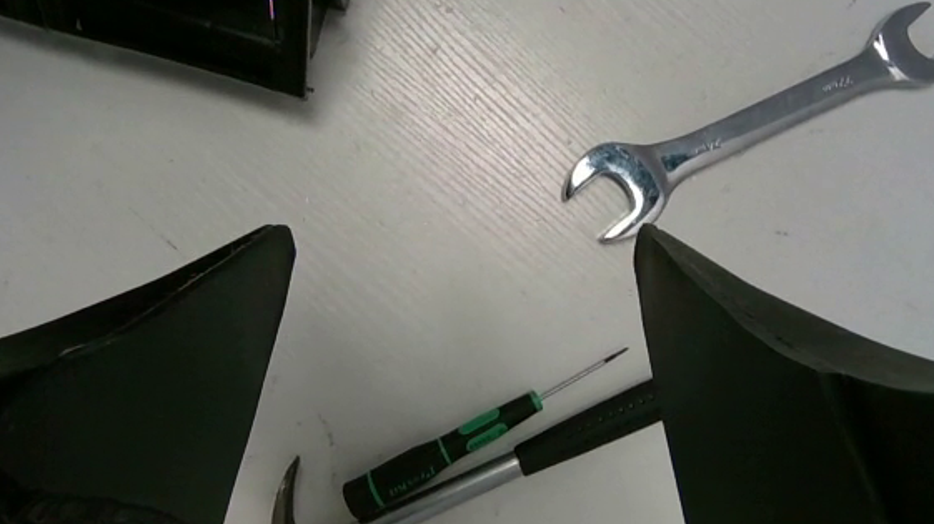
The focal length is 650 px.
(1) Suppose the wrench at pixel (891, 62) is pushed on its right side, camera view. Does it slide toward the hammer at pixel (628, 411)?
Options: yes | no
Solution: yes
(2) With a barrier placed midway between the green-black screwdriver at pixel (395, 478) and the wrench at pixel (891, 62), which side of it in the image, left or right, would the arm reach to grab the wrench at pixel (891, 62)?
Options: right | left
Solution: right
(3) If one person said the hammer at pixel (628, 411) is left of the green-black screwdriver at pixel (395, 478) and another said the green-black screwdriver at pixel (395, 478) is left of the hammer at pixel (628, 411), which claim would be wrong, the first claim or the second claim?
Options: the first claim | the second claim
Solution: the first claim
